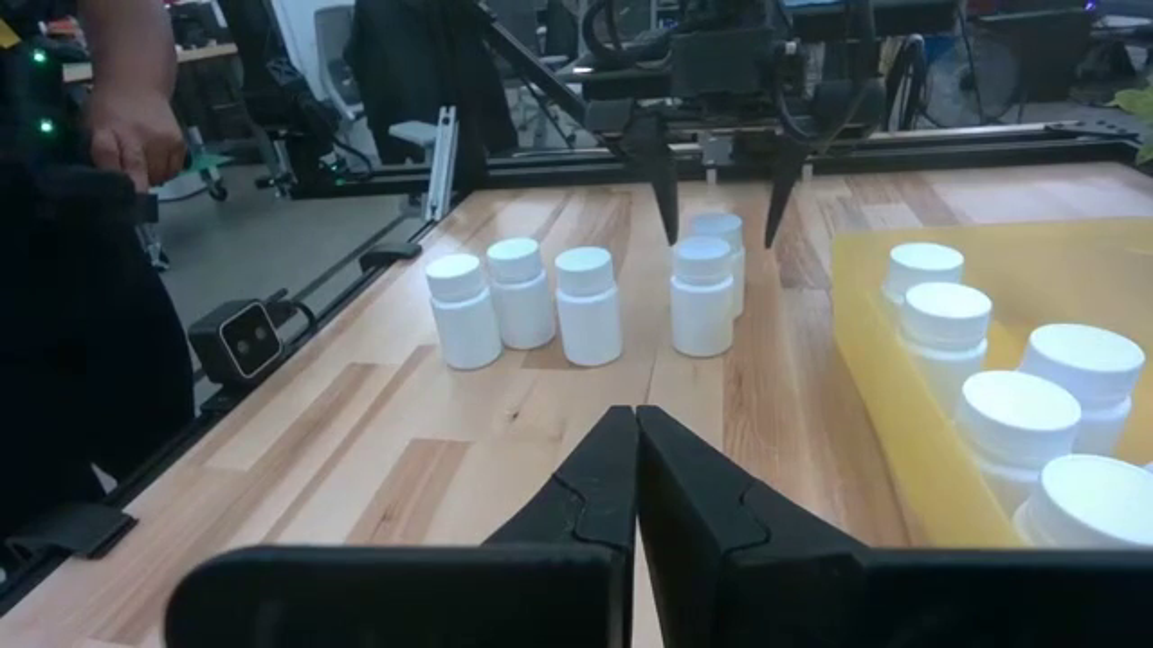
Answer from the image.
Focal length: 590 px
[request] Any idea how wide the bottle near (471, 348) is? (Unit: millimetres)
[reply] 38 mm
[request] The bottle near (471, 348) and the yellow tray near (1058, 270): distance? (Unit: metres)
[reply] 0.369 m
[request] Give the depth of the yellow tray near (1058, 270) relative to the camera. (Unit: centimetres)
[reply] 35.1 cm
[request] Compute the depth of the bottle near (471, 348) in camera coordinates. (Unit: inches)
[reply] 15.4 in
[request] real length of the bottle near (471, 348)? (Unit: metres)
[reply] 0.076 m
